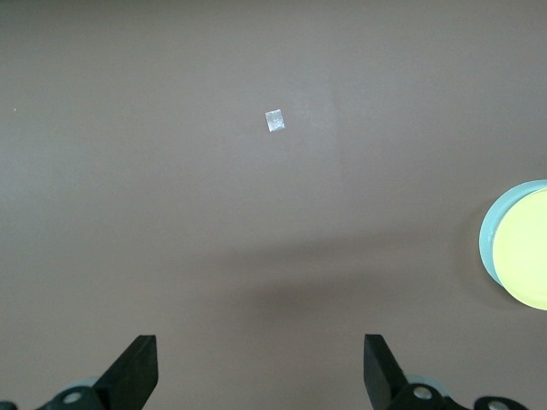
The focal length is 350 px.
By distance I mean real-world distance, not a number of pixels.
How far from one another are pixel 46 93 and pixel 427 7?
1.956ft

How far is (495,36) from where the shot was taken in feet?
1.63

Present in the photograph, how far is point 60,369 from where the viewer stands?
0.62 metres

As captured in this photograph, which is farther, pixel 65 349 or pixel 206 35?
pixel 65 349

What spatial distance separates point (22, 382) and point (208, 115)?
0.58 m

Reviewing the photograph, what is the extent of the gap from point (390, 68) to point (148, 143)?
0.39 m

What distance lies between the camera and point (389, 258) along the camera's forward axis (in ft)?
1.79

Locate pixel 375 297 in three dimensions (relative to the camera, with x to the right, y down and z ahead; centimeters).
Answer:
(16.4, 14.8, 55.6)

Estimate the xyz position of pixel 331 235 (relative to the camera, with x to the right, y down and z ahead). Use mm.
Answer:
(91, 49, 551)

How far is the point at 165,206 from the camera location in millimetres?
570

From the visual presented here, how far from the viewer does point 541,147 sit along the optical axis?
0.51 meters

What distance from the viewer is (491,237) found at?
0.51m

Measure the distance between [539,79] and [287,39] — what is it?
0.37 metres

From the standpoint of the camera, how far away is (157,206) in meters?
0.57

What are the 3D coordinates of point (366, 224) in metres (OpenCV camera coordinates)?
(0.145, 0.030, 0.544)

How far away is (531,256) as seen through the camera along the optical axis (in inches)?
19.92

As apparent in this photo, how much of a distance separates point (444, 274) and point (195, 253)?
0.40 metres

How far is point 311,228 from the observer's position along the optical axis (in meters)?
0.55

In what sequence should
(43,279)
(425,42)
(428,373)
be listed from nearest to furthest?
(425,42)
(428,373)
(43,279)

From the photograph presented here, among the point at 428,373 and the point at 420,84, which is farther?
the point at 428,373

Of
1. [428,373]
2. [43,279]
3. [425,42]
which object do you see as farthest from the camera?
[43,279]

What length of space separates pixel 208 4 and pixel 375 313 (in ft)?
1.78

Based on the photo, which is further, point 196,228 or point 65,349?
point 65,349
